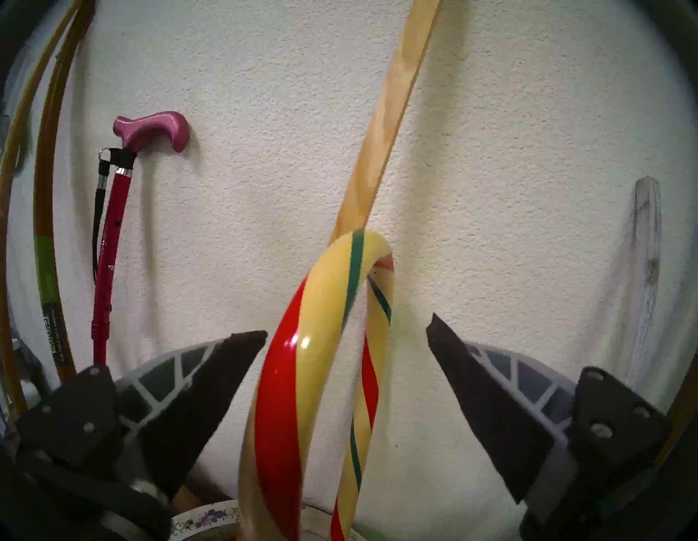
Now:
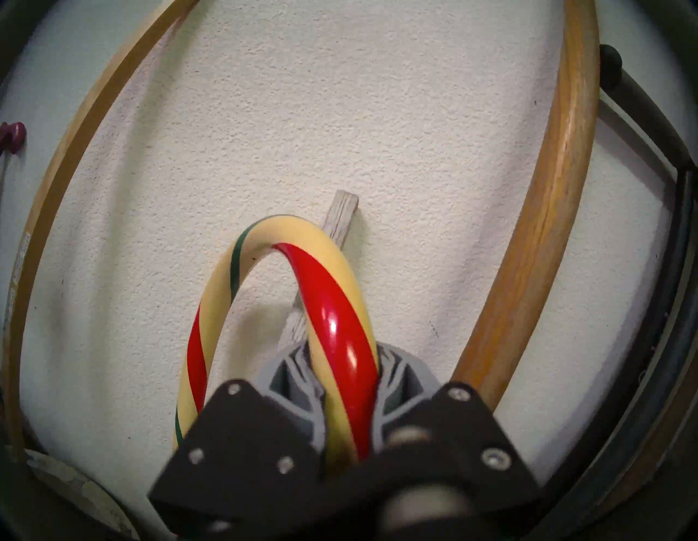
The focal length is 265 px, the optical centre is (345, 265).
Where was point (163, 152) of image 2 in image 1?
[467, 139]
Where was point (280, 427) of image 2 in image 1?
on the gripper
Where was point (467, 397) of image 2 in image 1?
on the gripper
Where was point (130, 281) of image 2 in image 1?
[429, 283]
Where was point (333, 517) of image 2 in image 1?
on the gripper
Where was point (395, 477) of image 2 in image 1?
on the gripper
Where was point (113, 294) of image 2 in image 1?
[404, 300]
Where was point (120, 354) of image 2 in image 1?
[407, 361]
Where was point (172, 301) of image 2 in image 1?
[483, 296]
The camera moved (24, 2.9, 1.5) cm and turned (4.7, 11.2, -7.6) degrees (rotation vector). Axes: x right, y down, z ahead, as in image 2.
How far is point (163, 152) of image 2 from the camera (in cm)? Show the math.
Same point in image 1: (467, 139)
Lens distortion: too large to triangulate
Estimated depth ≈ 22.3 cm
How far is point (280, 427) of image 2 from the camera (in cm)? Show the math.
Same point in image 1: it moves with the camera, so can't triangulate
Estimated depth ≈ 6.4 cm
